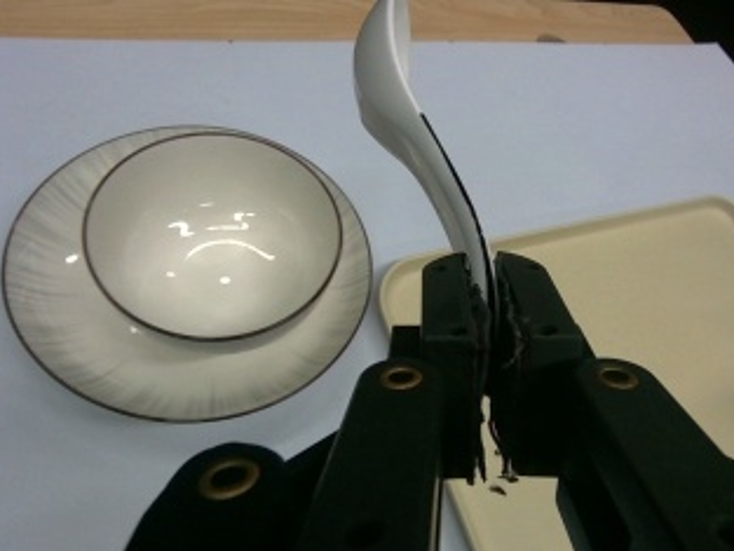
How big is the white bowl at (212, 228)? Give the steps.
Actual span: about 11.0 cm
Edges: (212, 132), (212, 338)
Span in the image = 338 - 132 = 206 px
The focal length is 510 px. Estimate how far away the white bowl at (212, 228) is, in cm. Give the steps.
Depth = focal length * actual span / span in the image = 510 * 11.0 / 206 = 27.2 cm
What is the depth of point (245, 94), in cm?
37.3
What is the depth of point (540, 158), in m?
0.442
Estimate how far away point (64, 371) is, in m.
0.233
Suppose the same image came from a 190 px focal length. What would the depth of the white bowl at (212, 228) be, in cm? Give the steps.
Depth = focal length * actual span / span in the image = 190 * 11.0 / 206 = 10.1 cm
